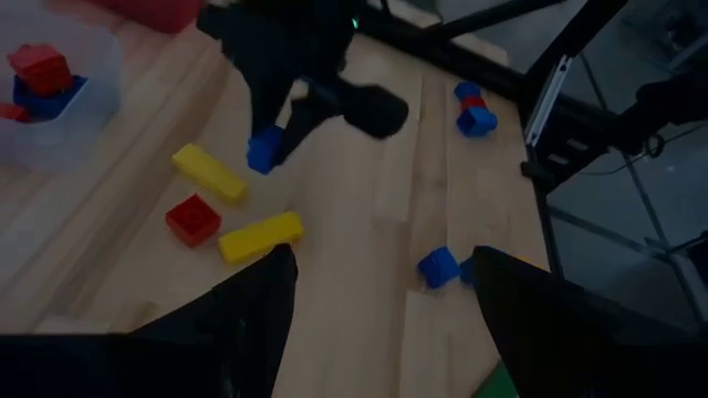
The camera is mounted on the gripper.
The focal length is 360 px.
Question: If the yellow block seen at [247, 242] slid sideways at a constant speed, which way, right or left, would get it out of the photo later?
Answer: right

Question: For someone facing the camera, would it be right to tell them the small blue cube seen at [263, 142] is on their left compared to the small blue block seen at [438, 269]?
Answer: no

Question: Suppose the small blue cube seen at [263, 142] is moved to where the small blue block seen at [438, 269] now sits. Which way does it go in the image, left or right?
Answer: right

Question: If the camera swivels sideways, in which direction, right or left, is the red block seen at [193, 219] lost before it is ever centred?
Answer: right

